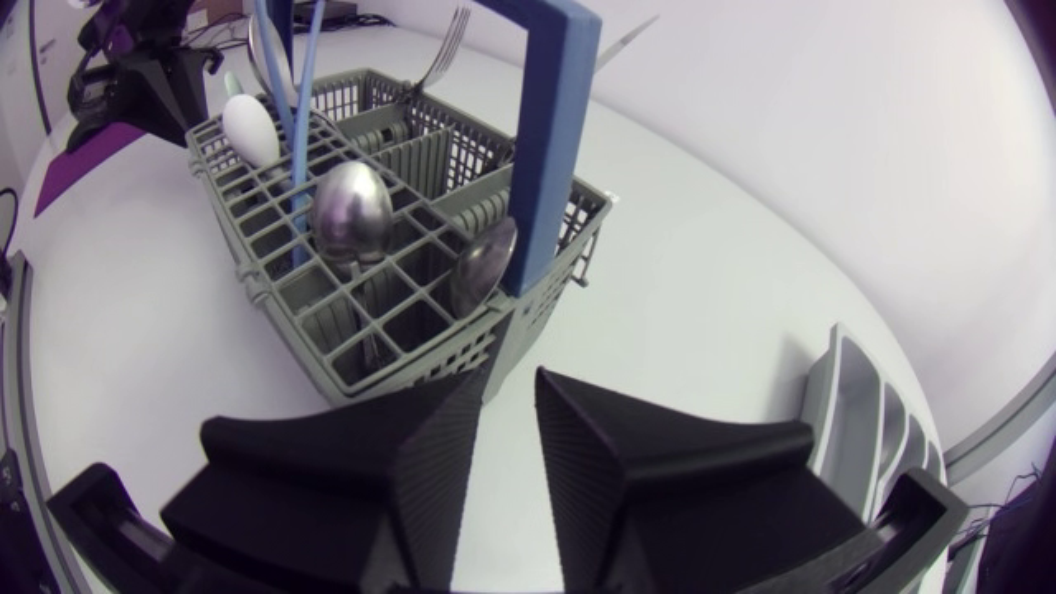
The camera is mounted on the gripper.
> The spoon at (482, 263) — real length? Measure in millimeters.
My estimate is 32 millimeters.
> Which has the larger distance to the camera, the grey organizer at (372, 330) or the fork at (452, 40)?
That's the fork.
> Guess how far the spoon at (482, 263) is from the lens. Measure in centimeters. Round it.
Looks like 10 centimeters.
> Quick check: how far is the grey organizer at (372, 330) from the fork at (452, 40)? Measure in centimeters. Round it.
About 18 centimeters apart.
